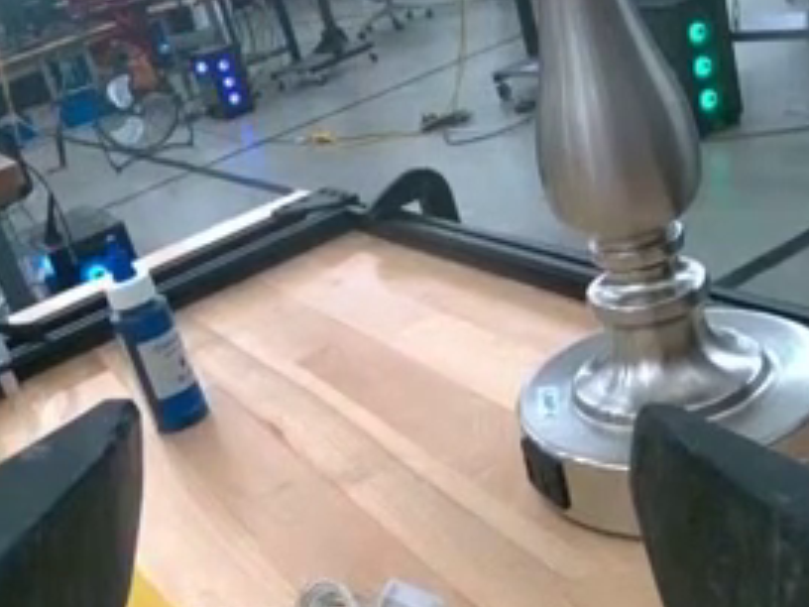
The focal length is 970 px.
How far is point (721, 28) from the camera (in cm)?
304.5
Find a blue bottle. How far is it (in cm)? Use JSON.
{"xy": [138, 304], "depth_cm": 56.6}
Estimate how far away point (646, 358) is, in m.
0.397
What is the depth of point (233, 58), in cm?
433.4
